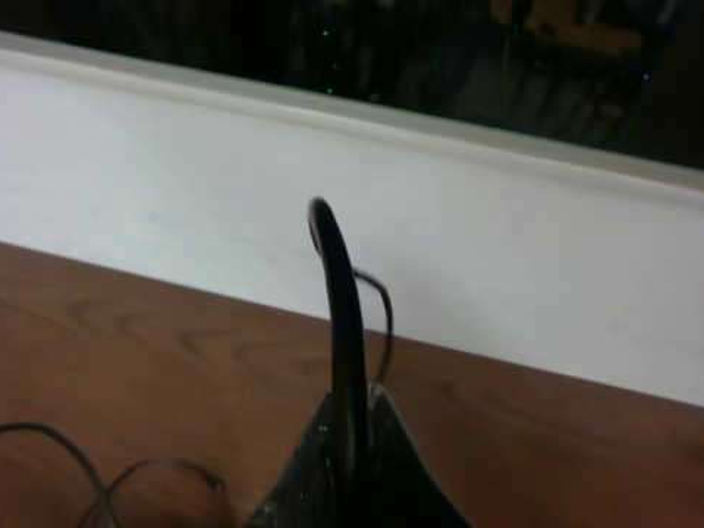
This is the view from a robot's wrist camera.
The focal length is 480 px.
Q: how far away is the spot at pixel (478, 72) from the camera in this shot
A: Maybe 0.649 meters.
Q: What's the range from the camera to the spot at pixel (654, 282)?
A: Maybe 0.666 meters.
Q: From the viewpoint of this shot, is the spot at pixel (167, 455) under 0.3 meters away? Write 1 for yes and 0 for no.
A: 0
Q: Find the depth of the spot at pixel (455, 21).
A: 0.609 meters or so.
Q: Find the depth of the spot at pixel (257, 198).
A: Roughly 0.696 meters.
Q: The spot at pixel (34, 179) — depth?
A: The camera is 0.750 meters from the spot at pixel (34, 179).
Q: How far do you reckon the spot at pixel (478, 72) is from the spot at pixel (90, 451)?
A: roughly 0.739 meters
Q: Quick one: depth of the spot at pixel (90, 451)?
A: Looks like 0.638 meters.
